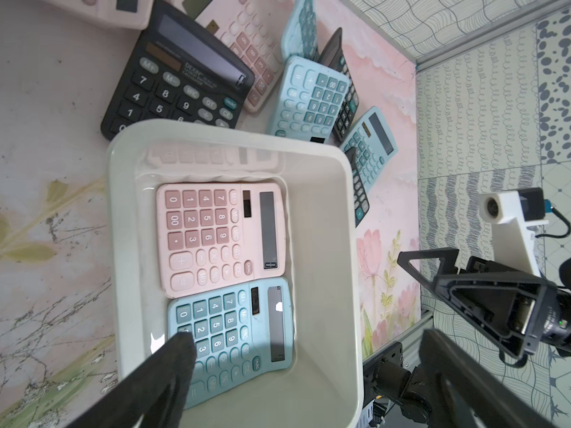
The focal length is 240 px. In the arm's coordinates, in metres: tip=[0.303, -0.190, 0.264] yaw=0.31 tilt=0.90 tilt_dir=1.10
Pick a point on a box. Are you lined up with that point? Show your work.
Box: at (118, 222)
Where the gripper would land if lowered vertically: (169, 276)
Gap right in the picture ~ -0.057 m
Gap up in the picture ~ 0.048 m
Picture right, in the arm's axes = (cos(yaw), sin(yaw)) = (cos(0.31), sin(0.31)) = (0.952, 0.305)
Picture up, in the arm's axes = (-sin(yaw), cos(yaw)) = (-0.305, 0.952)
Move = gap right * picture right + gap up * picture up = -0.057 * (0.952, 0.305) + 0.048 * (-0.305, 0.952) = (-0.069, 0.028) m
New position = tip + move = (0.303, -0.190) + (-0.069, 0.028) = (0.234, -0.162) m
Distance to move = sqrt((-0.069)**2 + 0.028**2) = 0.074 m
Lined up (within 0.02 m)? 0.074 >= 0.02, so no
